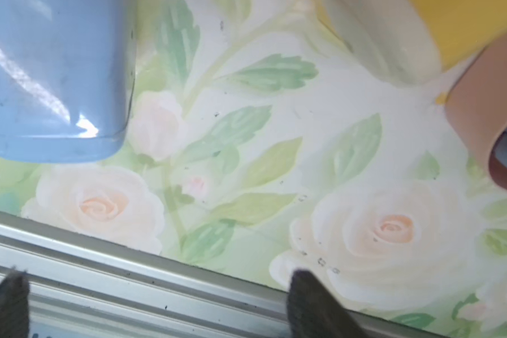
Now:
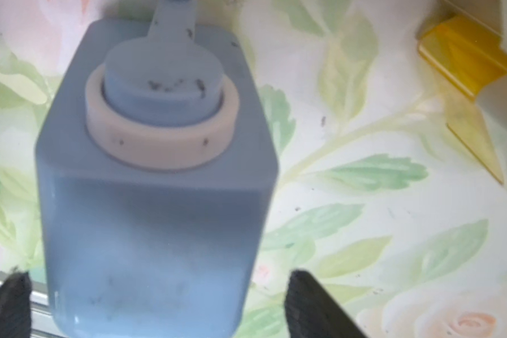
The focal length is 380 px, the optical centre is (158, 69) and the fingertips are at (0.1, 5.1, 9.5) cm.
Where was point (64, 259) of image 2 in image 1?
out of view
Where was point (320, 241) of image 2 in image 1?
[241, 147]
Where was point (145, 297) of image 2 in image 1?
[39, 94]
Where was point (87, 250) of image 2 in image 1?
out of view
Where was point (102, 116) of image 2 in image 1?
out of view
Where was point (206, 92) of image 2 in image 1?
out of view
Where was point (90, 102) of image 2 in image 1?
out of view
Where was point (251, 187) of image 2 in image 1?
out of view
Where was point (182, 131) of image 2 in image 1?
out of view
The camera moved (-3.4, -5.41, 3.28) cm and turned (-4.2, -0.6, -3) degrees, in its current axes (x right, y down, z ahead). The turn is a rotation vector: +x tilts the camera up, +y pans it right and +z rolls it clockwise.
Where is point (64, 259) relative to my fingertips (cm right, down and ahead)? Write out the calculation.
Same point in image 1: out of view, so can't triangulate
Depth by eye ≈ 9.0 cm
Right of the camera ≈ -2.2 cm
Down from the camera ≈ 4.2 cm
From the fingertips = (right, down, depth) - fingertips = (-2.2, 4.2, 9.0) - (0.1, 5.1, 9.5) = (-2.3, -0.9, -0.5) cm
Would closing now pinch that exact spot? maybe
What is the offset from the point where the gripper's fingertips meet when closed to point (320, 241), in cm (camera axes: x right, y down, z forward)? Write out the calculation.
Same point in image 1: (241, 147)
Lens distortion: small
Corrected for the turn = (241, 147) rotated by (4.2, 0.6, 3) degrees = (241, 123)
Disparity in y = 123 - 241 = -118 px
Pixels from centre = 123 - 69 = 54 px
Depth = (focal length × move down - pixels from centre × move ahead) / disparity = (380 × (-5.41) - 54 × 3.28) / (-118) = (-2055.8 - 177.12) / (-118) = -2232.92 / (-118) = 18.9 cm
Right of the camera ≈ 8.1 cm
Down from the camera ≈ 8.0 cm
From the fingertips = (right, down, depth) - fingertips = (8.1, 8.0, 18.9) - (0.1, 5.1, 9.5) = (8.0, 2.9, 9.4) cm
Would closing now pinch that exact spot? no
